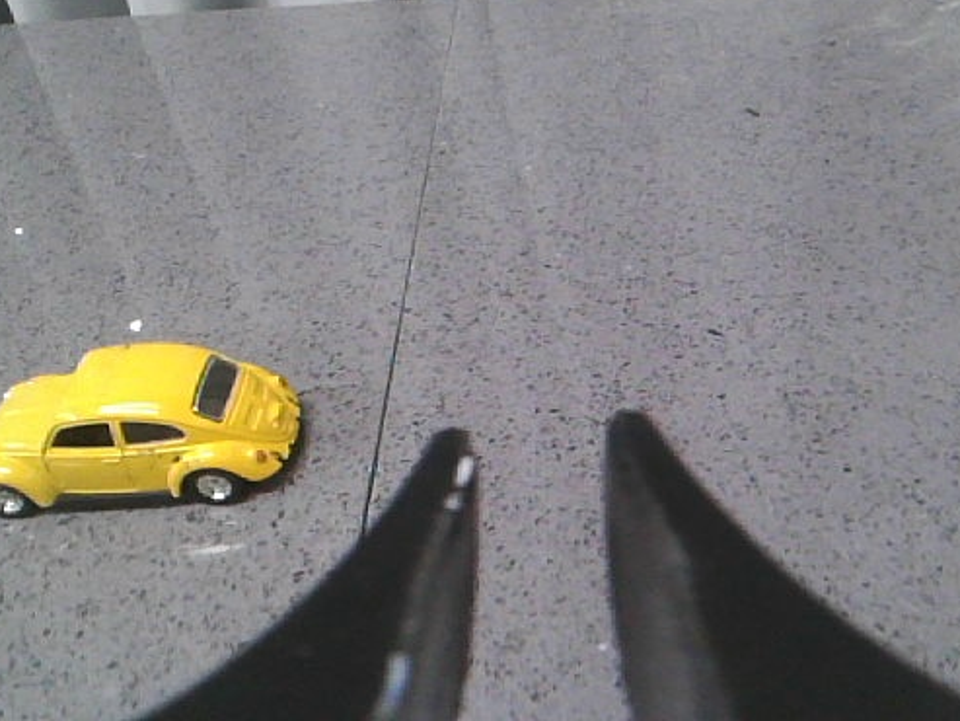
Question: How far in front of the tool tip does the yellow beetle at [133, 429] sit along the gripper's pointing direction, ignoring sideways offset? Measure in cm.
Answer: I'd say 16.1 cm.

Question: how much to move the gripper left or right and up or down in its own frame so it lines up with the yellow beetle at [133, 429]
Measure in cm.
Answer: Move 12.8 cm left and 9.2 cm down.

